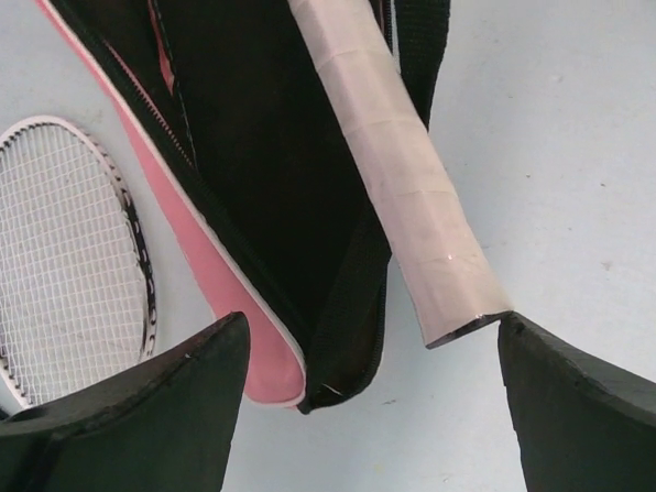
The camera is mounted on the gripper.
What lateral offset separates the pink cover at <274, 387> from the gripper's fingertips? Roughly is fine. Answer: Roughly 5 centimeters to the left.
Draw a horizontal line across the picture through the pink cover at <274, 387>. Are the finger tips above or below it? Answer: In the picture, the finger tips are above the pink cover at <274, 387>.
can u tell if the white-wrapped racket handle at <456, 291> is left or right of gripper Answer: Looks like right.
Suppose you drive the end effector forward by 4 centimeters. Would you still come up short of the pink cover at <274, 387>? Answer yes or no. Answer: No.
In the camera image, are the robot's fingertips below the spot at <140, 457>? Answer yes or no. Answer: No.
